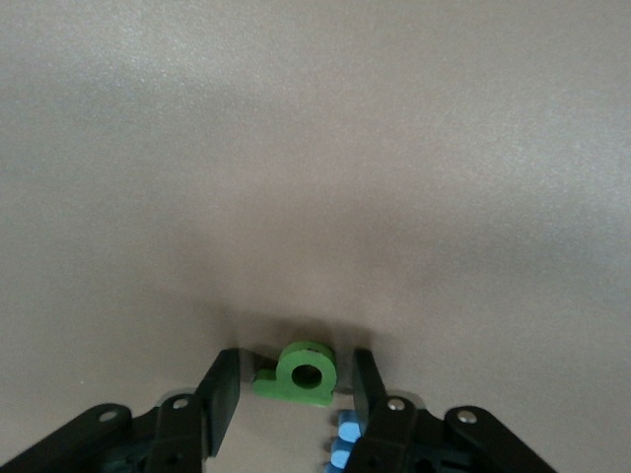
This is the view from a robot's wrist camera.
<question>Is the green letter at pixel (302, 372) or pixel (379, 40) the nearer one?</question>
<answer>pixel (379, 40)</answer>
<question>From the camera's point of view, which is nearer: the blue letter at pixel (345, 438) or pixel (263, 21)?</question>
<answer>pixel (263, 21)</answer>
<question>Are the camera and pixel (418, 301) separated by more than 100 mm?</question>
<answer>yes</answer>
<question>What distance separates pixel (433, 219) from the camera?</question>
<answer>138 mm</answer>
